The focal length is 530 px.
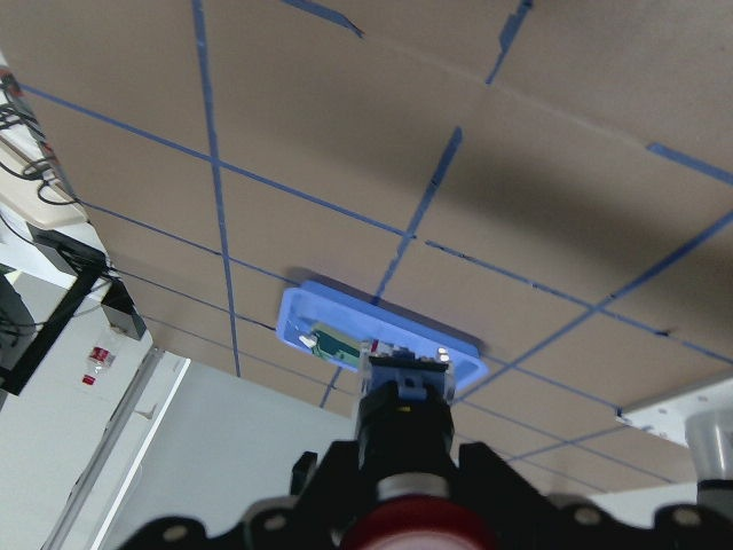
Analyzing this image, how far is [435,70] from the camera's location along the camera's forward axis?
415 millimetres

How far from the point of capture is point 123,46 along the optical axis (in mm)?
498

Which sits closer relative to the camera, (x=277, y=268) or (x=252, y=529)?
(x=252, y=529)

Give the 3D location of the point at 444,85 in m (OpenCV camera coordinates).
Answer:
(0.058, -0.150, 0.425)

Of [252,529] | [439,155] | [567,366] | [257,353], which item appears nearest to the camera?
[252,529]

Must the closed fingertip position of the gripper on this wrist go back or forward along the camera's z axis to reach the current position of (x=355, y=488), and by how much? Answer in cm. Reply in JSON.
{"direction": "back", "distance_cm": 3.0}

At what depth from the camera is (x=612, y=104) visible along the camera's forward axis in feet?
1.293

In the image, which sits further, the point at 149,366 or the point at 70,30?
the point at 149,366

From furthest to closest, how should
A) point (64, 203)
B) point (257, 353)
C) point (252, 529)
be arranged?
point (257, 353), point (64, 203), point (252, 529)

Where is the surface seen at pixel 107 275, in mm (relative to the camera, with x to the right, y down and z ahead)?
(-610, 9, 1213)

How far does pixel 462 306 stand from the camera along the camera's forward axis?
72.8 centimetres

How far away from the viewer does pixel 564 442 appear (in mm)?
1092

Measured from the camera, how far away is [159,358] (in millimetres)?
1443

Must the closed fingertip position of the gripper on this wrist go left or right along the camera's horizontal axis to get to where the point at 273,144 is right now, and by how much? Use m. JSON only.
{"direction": "left", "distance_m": 0.116}

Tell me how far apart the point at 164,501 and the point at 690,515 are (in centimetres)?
244.8

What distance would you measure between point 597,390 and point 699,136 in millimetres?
526

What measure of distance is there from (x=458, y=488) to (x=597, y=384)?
0.759m

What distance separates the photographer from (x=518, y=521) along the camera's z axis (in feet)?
0.363

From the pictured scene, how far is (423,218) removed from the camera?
1.916 ft

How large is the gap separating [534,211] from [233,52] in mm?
316

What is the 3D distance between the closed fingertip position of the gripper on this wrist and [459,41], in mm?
328

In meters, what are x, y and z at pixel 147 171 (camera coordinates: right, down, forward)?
(-0.290, -0.128, 0.678)

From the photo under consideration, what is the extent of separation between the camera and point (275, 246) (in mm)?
744

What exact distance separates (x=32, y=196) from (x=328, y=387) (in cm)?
73.0

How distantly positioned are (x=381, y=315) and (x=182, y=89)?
1.399 ft

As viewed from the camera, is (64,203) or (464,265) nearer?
(464,265)

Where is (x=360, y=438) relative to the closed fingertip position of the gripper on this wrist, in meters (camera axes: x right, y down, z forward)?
(-0.015, -0.009, 0.003)
